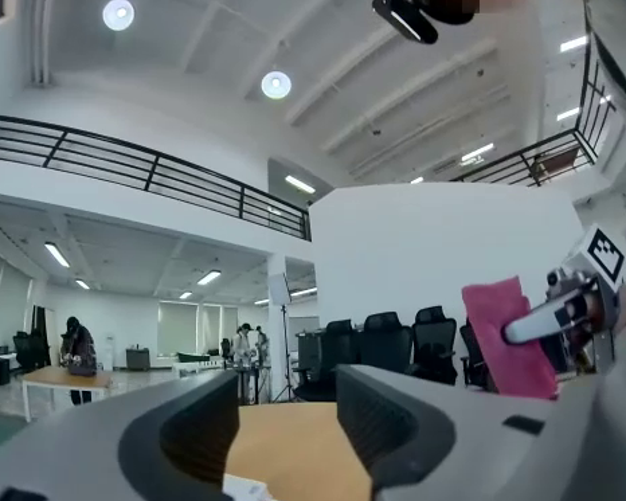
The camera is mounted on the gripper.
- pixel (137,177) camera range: 2.13 m
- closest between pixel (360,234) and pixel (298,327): pixel (360,234)
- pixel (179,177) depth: 2.67 m
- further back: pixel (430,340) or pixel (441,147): pixel (441,147)
